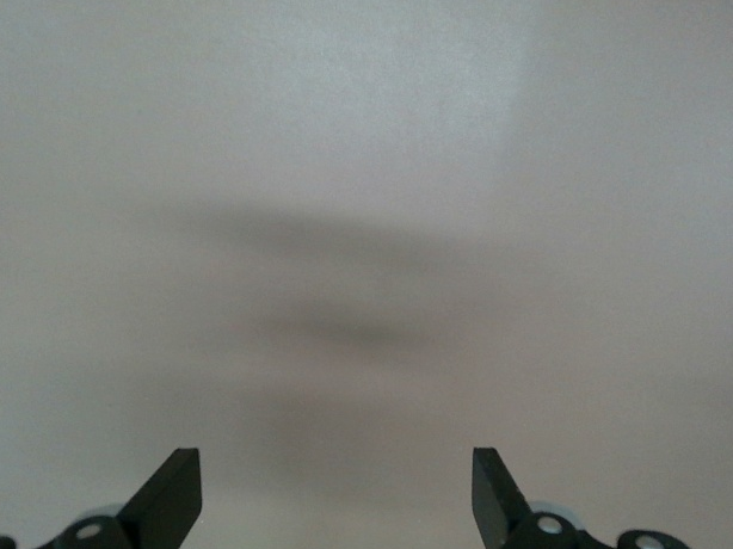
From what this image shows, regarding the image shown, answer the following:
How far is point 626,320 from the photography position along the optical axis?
0.459 metres

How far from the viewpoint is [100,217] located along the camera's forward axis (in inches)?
16.99

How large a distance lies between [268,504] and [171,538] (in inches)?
17.11

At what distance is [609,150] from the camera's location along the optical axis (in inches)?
16.43

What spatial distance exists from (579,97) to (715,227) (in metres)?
0.184

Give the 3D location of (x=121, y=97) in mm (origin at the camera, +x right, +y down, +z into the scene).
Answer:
(-215, -155, 404)

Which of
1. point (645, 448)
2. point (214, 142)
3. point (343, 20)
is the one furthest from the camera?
point (645, 448)

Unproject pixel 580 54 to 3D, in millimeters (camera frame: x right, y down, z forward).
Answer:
(184, -189, 396)

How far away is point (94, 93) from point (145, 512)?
406 millimetres

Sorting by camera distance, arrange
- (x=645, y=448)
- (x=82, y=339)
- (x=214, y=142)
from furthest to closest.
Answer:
(x=645, y=448)
(x=82, y=339)
(x=214, y=142)

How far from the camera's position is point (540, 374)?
0.474 meters

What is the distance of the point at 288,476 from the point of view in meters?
0.506

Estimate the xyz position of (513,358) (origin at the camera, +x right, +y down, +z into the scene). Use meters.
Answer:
(0.150, 0.086, 0.470)

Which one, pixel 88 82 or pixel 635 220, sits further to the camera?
pixel 635 220

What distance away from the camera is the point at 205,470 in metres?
0.503

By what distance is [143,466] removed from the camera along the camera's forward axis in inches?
19.76

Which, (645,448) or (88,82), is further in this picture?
(645,448)

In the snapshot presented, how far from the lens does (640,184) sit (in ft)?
1.394

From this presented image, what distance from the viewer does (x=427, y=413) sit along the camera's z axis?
1.593 feet

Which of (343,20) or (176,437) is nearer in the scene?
(343,20)

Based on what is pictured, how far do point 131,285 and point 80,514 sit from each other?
28.8 cm

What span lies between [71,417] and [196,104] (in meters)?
0.353

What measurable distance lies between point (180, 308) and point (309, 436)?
0.622 ft
